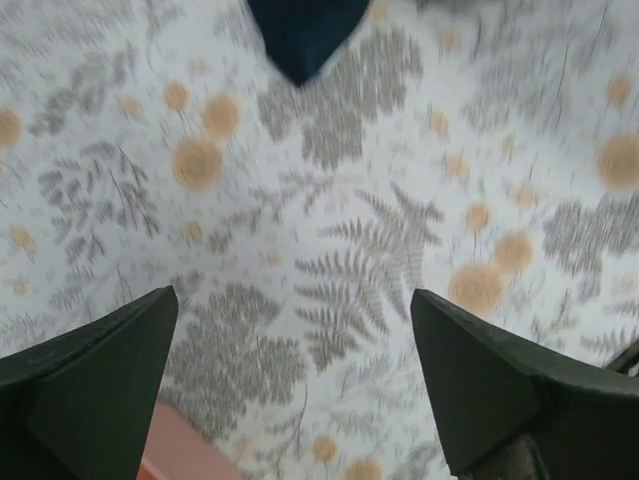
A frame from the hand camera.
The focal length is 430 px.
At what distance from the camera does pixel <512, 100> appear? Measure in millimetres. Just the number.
331
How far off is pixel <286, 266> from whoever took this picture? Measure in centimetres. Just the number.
33.7
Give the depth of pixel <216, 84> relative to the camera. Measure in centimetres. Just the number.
32.8
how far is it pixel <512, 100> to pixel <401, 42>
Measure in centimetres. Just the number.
9.5
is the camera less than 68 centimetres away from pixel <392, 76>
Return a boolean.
true
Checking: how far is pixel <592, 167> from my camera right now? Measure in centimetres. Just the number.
33.5
